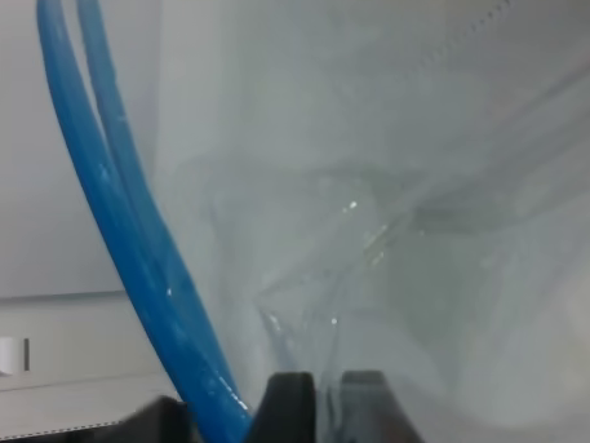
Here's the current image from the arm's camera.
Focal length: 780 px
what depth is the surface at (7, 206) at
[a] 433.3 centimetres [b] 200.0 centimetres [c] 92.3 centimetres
[c] 92.3 centimetres
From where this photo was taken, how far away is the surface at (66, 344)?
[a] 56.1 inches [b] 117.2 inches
[a] 56.1 inches
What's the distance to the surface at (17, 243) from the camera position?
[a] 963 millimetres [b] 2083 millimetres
[a] 963 millimetres
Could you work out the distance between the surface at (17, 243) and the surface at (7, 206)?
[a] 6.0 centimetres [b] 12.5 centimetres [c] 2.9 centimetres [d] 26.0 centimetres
[a] 6.0 centimetres
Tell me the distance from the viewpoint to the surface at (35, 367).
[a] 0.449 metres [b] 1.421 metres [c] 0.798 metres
[b] 1.421 metres
